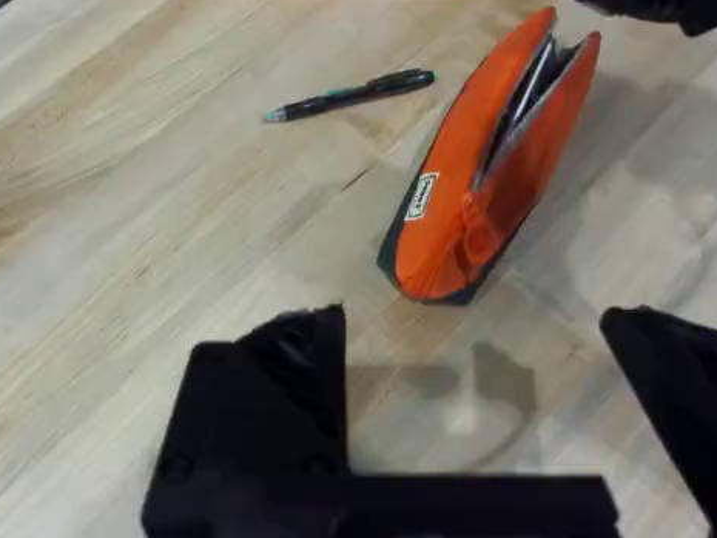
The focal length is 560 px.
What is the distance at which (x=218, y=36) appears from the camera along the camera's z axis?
475 millimetres

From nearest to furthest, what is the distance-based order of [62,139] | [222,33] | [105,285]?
1. [105,285]
2. [62,139]
3. [222,33]

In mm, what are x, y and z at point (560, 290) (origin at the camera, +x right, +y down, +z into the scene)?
(155, 17, 433)

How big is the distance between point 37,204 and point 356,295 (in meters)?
0.252

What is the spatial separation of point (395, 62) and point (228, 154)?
0.162m

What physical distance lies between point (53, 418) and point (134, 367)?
63mm

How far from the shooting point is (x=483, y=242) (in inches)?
13.84

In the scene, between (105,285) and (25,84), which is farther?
(25,84)

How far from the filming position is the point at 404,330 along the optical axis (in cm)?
41.6

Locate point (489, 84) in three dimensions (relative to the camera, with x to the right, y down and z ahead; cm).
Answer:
(8.8, -12.5, 38.2)

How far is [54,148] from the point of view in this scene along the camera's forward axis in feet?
1.435

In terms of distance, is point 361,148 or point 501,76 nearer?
point 501,76

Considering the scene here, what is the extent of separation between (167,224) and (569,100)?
1.017 feet

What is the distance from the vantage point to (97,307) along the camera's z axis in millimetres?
405

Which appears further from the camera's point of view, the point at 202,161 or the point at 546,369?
the point at 202,161

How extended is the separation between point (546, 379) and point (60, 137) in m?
0.416

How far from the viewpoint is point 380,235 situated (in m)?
0.435

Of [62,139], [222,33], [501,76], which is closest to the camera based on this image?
[501,76]

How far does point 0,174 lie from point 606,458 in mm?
498

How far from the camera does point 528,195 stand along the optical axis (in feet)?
1.314

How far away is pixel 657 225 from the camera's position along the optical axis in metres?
0.453

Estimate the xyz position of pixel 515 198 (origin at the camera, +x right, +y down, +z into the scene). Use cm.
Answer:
(10.7, -4.8, 38.5)

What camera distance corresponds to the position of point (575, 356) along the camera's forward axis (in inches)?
16.49
